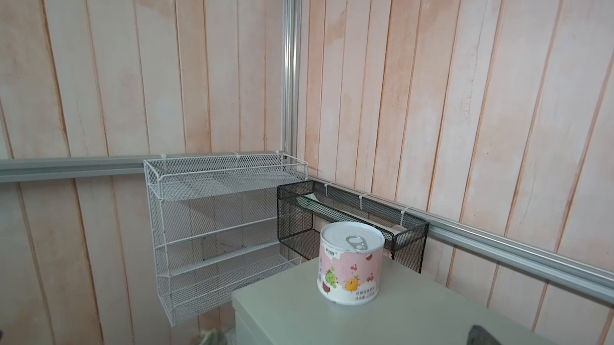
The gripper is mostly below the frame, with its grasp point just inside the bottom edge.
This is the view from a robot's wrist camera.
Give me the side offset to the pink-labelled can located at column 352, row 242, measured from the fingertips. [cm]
1.3 to the right
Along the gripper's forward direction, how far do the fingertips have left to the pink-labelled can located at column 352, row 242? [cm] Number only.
17.3
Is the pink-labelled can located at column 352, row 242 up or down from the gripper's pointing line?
down
